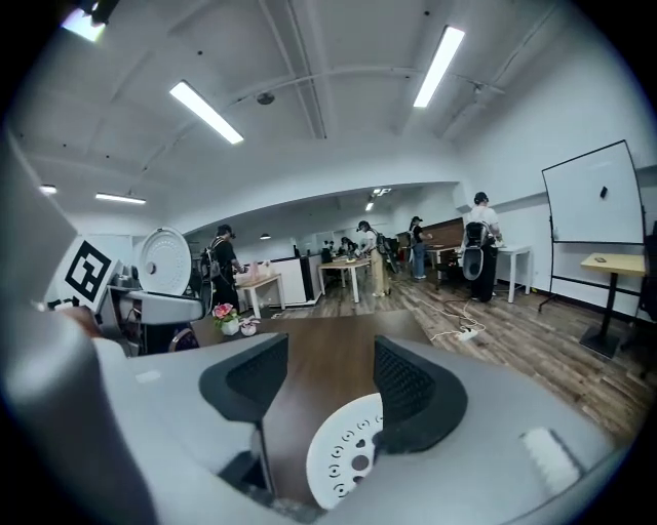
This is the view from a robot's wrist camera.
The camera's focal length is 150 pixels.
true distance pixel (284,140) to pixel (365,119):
5.4 feet
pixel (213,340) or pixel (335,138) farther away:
pixel (335,138)
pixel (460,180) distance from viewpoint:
7.9 feet
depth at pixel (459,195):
8.3 feet
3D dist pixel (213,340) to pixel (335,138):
11.5 feet
